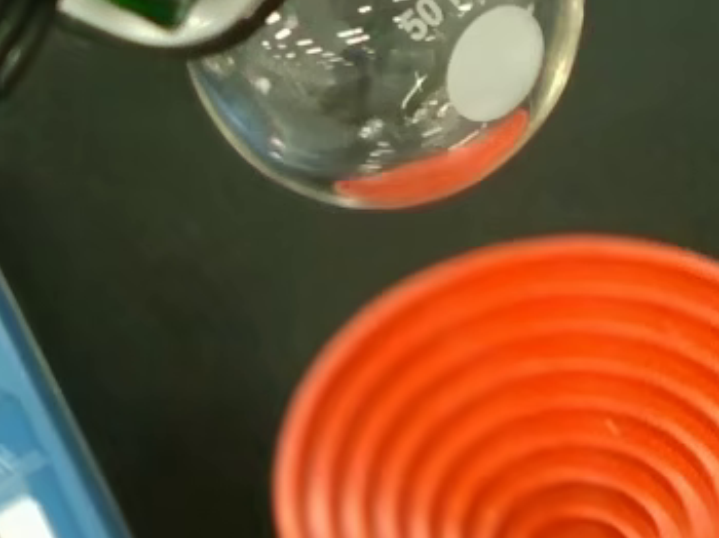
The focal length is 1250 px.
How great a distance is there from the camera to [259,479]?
0.896 ft

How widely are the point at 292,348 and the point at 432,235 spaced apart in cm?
4.5

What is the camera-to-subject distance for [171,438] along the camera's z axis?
0.28 m

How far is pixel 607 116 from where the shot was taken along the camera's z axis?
32.4 cm

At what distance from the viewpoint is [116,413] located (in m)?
0.29

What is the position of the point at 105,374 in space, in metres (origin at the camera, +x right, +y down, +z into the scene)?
(-0.061, 0.026, 0.299)

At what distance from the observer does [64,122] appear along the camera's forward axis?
1.185 ft

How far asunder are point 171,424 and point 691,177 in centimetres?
13.6

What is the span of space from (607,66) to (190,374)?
136mm

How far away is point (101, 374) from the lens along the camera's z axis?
0.982 feet

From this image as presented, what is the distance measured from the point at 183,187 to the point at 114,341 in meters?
0.05

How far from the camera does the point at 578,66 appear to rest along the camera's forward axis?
0.34m

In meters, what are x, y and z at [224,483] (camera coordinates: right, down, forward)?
(-0.030, 0.048, 0.274)

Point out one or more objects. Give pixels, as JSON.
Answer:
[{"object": "ribbed stand", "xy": [580, 520]}, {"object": "round-bottom flask", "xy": [385, 48]}]

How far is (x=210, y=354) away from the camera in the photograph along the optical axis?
0.30 m
